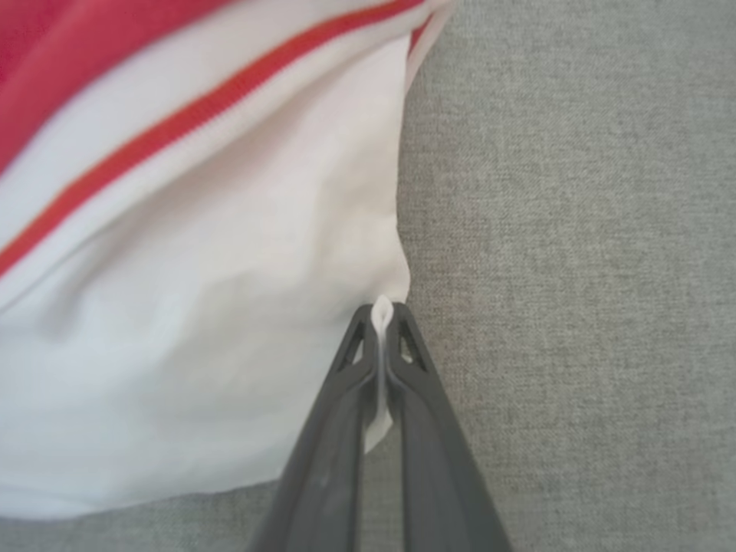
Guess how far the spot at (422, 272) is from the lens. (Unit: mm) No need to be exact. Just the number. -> 111
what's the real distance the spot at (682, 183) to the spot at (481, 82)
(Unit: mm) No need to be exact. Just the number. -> 73
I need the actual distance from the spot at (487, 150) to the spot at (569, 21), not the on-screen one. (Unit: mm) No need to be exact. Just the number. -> 63
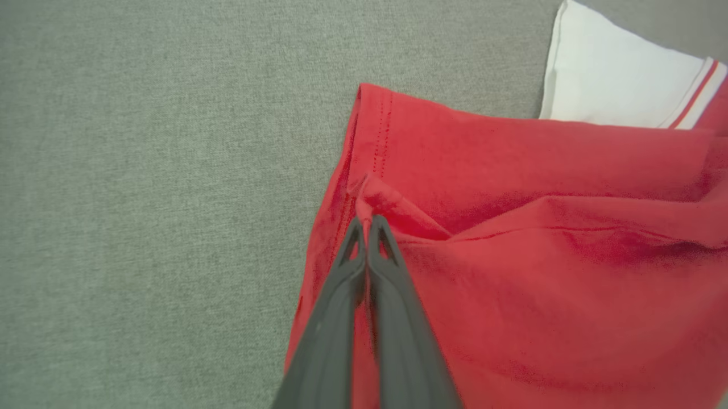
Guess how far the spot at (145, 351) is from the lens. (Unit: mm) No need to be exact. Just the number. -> 124
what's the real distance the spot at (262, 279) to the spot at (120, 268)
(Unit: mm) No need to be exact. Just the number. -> 69
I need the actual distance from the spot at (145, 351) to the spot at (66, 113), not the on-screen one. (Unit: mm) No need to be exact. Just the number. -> 134
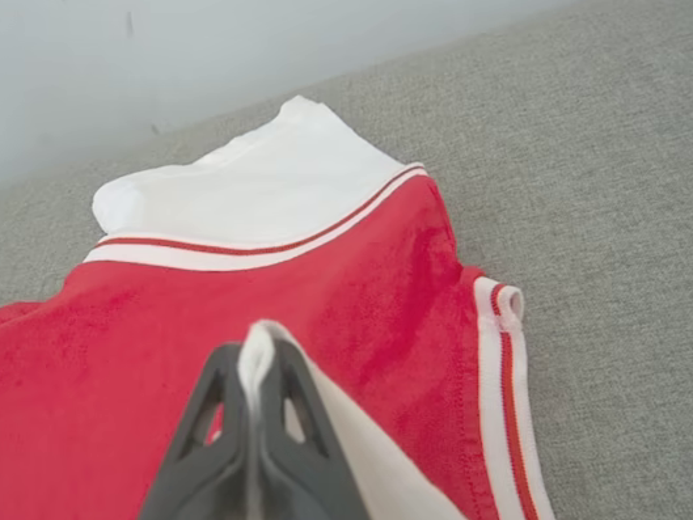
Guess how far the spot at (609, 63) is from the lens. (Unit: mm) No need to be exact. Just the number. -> 306
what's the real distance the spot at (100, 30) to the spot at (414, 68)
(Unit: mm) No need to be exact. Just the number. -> 259
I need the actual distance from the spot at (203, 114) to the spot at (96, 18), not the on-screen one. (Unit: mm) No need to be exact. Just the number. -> 107
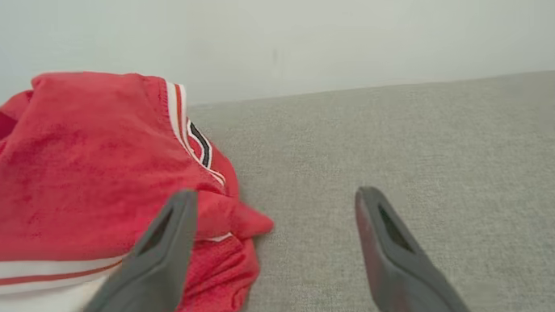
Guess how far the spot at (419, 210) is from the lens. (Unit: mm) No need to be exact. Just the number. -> 258
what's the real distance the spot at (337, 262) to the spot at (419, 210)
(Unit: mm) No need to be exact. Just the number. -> 69
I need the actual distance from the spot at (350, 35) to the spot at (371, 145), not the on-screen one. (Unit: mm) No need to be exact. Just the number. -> 305
